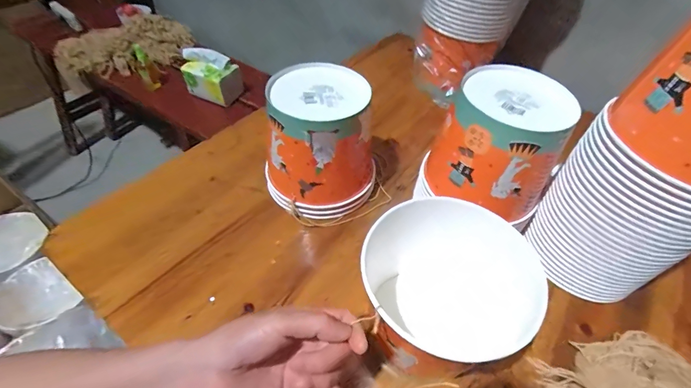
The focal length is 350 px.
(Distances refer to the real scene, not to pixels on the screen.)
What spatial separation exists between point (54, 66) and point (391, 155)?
1.302 meters

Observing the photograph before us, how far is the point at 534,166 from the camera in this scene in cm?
37.7

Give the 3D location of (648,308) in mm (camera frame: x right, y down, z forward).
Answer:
(393, 149, 428)

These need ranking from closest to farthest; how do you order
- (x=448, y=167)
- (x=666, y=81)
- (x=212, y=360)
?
(x=212, y=360) < (x=666, y=81) < (x=448, y=167)

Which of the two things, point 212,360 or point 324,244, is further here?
point 324,244

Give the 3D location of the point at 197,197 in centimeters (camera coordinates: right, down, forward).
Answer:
(-21.8, 0.7, 53.2)

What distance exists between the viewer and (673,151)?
0.304m

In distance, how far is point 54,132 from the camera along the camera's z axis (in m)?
1.570

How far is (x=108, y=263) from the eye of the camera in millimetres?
467

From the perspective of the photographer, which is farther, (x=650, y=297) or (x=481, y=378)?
(x=650, y=297)

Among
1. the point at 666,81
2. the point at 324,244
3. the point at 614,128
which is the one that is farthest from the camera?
the point at 324,244

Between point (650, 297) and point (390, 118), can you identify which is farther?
point (390, 118)

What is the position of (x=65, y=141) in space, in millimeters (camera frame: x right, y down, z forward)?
(-1237, -227, 1632)

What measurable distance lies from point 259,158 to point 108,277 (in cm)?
25.8

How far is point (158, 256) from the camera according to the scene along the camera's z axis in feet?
1.542

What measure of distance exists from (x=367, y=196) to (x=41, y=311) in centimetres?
66.4

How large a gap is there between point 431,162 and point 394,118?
0.736 ft

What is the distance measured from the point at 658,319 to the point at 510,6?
51.9 cm

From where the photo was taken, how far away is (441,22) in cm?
63.7

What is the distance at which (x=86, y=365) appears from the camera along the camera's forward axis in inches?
11.27

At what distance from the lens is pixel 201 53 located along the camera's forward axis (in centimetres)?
95.5

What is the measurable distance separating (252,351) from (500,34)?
645 mm

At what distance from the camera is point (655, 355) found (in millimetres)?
346
